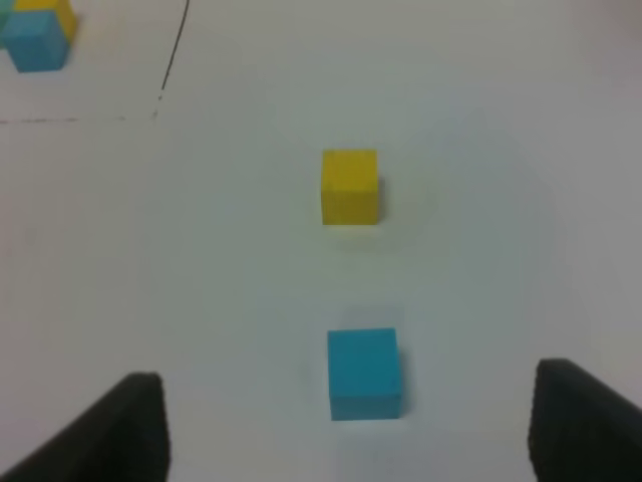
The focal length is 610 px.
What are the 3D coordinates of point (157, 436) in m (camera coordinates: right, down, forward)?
(-0.030, 0.036, 0.114)

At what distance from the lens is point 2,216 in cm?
47.0

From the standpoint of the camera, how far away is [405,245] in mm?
441

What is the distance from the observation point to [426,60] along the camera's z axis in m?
0.574

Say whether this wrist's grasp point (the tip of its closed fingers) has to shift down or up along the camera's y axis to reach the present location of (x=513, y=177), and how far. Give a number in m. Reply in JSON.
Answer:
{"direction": "up", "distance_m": 0.080}

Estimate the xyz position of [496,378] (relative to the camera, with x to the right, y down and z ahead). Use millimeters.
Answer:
(106, 83, 376)

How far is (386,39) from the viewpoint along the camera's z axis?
1.963ft

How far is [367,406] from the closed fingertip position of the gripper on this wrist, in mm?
235

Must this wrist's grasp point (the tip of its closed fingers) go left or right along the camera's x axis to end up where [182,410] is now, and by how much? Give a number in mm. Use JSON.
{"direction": "left", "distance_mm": 88}

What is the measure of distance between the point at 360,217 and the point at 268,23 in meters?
0.281

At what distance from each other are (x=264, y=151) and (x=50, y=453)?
17.08 inches

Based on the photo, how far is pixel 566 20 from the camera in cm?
60.7

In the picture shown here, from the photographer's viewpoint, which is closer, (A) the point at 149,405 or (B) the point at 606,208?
(A) the point at 149,405

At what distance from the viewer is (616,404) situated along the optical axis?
97 millimetres

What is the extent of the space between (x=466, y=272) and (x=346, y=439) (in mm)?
144

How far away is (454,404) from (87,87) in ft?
1.399

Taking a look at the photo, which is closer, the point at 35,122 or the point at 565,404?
the point at 565,404

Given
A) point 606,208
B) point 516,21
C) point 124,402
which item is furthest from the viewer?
point 516,21

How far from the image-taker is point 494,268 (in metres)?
0.426

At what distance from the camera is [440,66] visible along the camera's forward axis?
0.568m

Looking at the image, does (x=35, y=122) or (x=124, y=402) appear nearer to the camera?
(x=124, y=402)

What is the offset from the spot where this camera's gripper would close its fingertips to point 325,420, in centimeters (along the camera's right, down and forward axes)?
(-0.1, 7.6, 24.4)

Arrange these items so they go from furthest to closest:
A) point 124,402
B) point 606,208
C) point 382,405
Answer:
point 606,208 → point 382,405 → point 124,402

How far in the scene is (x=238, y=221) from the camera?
462 mm

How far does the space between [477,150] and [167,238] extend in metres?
0.256

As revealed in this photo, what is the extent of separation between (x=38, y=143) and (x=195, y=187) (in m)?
0.148

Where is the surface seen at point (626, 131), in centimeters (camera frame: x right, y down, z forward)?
(25.0, -9.1, 50.9)
